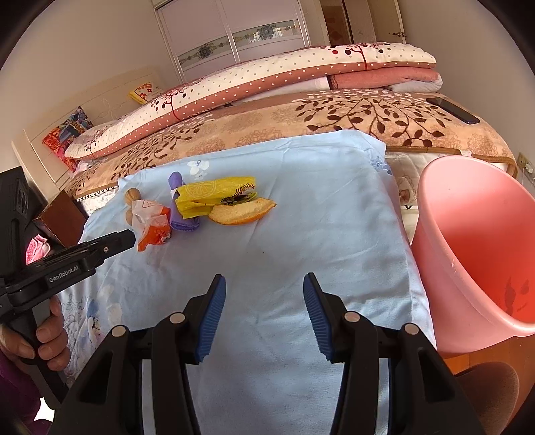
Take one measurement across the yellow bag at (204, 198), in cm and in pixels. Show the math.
Actual size ≈ 8.9 cm
Opposite edges: (175, 203), (254, 190)
Size in the image = √((254 − 175)² + (203 − 190)²) = 80 px
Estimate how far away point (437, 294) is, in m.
0.117
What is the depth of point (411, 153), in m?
0.307
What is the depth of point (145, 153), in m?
0.501
